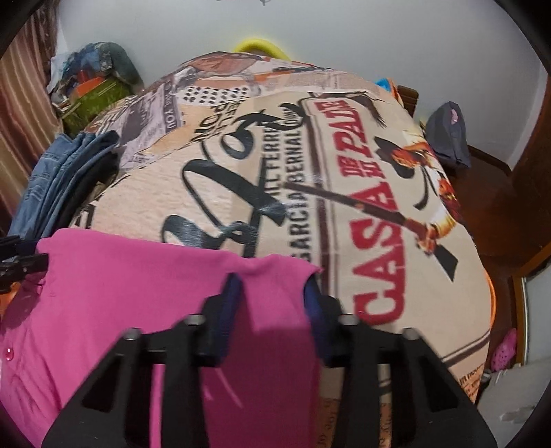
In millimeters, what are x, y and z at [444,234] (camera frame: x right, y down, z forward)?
(133, 5, 122)

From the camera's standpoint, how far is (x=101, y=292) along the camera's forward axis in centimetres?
10.6

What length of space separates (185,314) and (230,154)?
0.388 ft

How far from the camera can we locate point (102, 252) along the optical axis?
118mm

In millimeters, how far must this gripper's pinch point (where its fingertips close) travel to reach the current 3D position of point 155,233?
85

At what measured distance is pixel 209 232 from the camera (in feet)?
0.427

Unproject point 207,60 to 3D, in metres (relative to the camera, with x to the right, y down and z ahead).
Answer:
(-0.148, -0.404, 0.378)

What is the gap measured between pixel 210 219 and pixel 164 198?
43 millimetres

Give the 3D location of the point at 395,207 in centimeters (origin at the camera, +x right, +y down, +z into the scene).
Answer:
(9.0, -1.5, 13.2)

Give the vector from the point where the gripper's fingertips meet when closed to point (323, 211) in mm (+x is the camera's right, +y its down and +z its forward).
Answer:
(34, -48, 4)

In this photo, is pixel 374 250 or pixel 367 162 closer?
pixel 374 250

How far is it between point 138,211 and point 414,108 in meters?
0.730

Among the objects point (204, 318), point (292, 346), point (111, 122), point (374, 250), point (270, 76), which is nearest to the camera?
point (204, 318)

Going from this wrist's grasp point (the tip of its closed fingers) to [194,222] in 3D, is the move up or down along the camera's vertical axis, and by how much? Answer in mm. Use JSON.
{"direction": "up", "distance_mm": 41}

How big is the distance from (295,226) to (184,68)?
0.505 m

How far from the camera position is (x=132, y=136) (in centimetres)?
31.6

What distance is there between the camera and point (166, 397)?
1.58 inches

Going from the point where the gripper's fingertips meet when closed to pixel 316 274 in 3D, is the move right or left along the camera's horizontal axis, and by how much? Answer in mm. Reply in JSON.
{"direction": "right", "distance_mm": 26}

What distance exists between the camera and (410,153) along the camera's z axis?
0.546 ft

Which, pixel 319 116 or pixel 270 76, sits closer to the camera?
pixel 319 116

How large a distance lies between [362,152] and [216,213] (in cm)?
12.7

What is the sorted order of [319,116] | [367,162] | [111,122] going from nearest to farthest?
[367,162]
[319,116]
[111,122]

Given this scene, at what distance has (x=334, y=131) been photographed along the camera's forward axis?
16.5 cm

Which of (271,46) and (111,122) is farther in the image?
(271,46)

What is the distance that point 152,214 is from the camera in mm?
136

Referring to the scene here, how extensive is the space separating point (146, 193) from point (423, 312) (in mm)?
216

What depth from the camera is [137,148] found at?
0.298m
